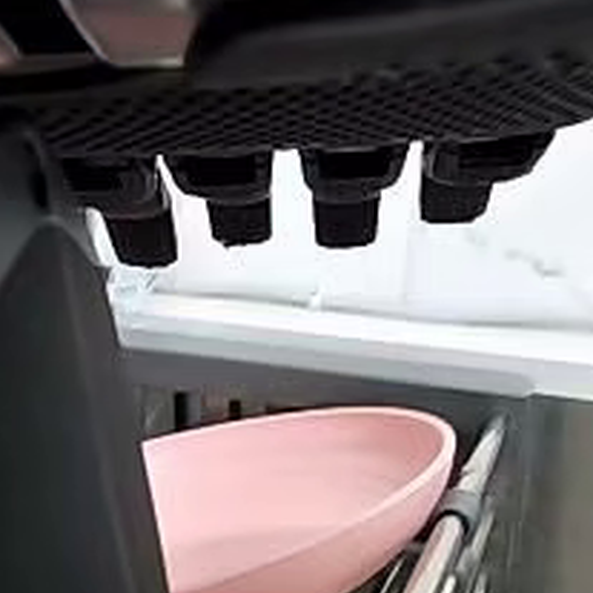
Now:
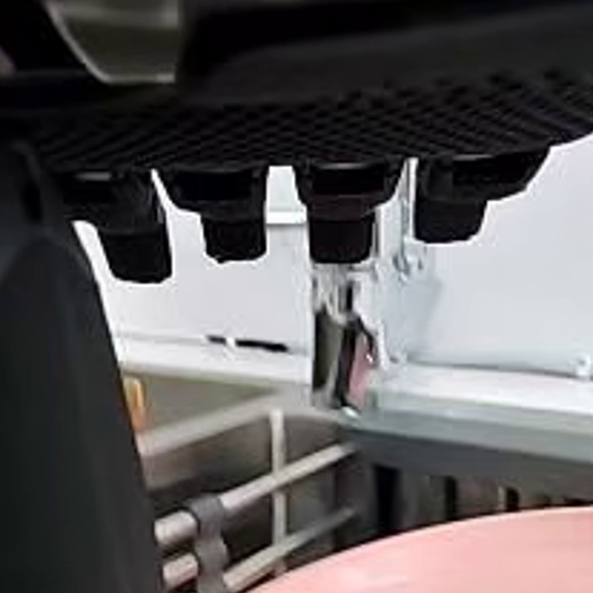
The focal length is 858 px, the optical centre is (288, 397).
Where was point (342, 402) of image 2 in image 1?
hidden
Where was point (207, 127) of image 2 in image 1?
on the gripper
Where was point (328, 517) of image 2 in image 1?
hidden
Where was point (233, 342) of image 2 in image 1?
out of view
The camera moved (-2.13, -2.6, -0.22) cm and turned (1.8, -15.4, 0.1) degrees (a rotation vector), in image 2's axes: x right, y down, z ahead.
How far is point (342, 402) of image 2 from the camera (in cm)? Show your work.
Same point in image 1: hidden, so can't triangulate
Depth by eye ≈ 42.9 cm
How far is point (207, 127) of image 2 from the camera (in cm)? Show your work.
Same point in image 1: it moves with the camera, so can't triangulate
Depth by eye ≈ 7.0 cm
